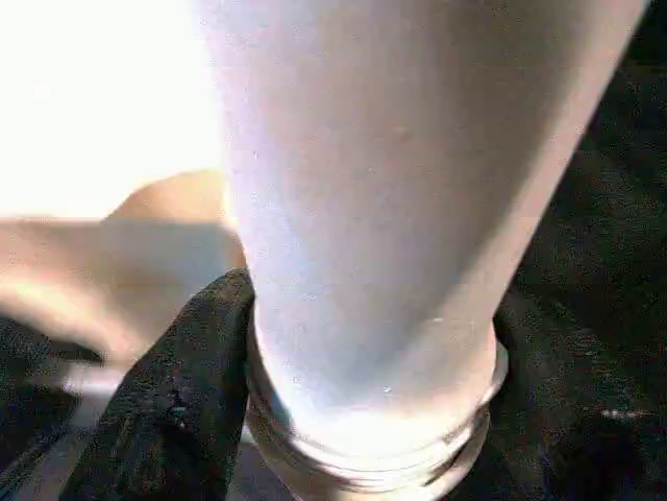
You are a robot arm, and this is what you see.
**From where the camera is, is pixel x=393, y=478 the more distant one compared to pixel x=124, y=433? Write 1 for yes and 0 for no.**
1

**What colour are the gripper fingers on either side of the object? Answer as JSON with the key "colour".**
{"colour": "black"}

**How much distance separates the camera from pixel x=334, y=450?**
approximately 3.2 inches

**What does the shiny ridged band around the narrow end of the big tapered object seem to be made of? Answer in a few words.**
Metal or glossy plastic

**What's farther from the viewpoint: pixel x=665, y=349 or the spot seen at x=365, y=459?**
pixel x=665, y=349

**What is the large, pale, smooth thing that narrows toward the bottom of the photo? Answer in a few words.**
A tapered, tube-like object, possibly a leg

**What's the distance to pixel x=120, y=437 from the camera position?**
approximately 2.3 inches

